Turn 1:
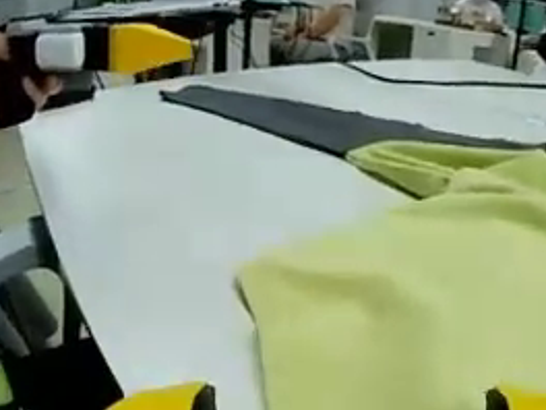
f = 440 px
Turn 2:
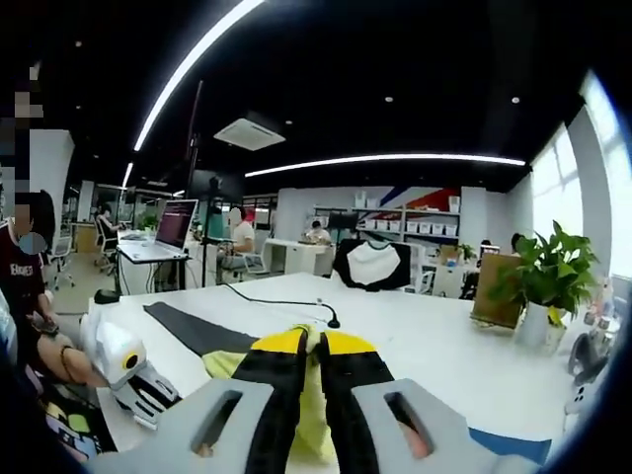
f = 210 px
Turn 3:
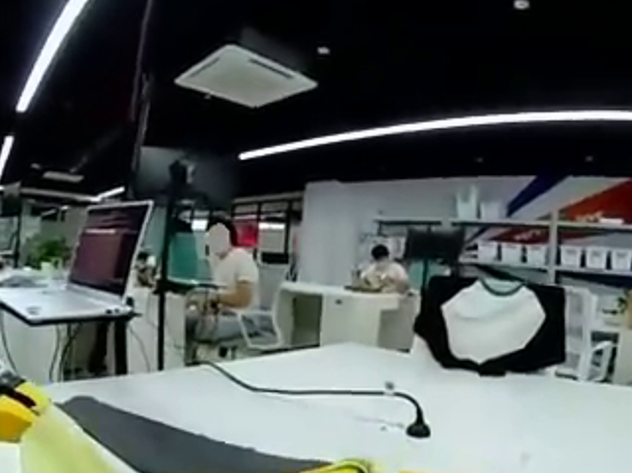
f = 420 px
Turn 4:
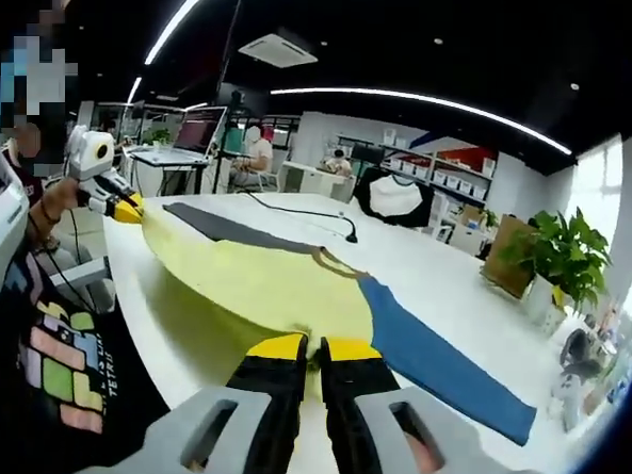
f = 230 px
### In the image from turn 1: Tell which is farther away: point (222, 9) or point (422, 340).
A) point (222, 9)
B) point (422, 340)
A)

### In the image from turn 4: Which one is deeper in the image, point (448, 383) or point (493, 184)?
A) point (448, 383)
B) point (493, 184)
B)

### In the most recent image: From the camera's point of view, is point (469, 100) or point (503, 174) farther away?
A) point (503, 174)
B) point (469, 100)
A)

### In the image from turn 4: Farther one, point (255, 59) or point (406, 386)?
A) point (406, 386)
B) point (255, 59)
B)

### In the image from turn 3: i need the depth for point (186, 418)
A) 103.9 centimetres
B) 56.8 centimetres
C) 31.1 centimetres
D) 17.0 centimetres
B)

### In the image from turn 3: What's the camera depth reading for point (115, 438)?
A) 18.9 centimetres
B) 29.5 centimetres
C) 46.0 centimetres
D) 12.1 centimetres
C)

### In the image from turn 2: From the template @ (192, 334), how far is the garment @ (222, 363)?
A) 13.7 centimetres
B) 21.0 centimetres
A)

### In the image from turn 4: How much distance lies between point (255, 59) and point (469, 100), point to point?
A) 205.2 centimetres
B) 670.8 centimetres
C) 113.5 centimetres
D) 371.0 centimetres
D)

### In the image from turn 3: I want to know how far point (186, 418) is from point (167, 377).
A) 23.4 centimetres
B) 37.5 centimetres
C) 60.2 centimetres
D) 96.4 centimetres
A)

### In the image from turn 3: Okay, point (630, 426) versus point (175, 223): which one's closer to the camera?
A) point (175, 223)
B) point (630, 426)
B)

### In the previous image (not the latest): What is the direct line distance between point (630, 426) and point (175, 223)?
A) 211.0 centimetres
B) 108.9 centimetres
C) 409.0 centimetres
A)

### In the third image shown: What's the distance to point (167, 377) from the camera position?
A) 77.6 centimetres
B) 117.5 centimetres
A)

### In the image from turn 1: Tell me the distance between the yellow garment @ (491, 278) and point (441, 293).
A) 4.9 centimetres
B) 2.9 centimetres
B)

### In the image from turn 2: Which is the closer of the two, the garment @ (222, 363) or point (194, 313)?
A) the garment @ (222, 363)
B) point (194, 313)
A)

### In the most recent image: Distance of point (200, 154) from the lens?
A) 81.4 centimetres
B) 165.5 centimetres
A)

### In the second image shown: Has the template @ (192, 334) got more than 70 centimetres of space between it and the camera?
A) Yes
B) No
B)

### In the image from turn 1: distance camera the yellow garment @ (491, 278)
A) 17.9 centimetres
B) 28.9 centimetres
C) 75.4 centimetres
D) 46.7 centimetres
A)

